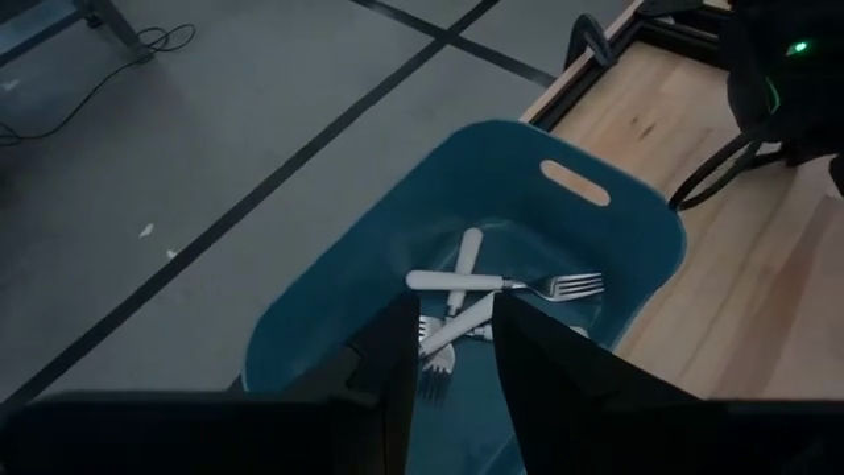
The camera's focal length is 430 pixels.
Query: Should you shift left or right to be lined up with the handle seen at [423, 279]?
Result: My answer: left.
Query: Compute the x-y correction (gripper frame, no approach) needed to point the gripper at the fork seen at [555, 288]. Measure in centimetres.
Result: The alignment correction needed for the fork seen at [555, 288] in the gripper's own frame is 10.5 centimetres right and 11.1 centimetres down.
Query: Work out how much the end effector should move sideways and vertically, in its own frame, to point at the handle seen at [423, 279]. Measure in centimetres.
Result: The gripper should go 1.2 centimetres left and 10.6 centimetres down.
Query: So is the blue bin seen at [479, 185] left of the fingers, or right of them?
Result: From what I can see, right.
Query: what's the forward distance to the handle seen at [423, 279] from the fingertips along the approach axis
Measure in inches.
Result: Looks like 9.9 inches.
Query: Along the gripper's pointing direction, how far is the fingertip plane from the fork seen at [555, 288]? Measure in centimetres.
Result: 24.4 centimetres ahead.
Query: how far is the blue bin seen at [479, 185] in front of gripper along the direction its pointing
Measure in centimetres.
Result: Looks like 28.7 centimetres.
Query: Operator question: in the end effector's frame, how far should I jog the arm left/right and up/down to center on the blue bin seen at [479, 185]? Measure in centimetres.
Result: Shift 3.8 centimetres right and 2.9 centimetres down.
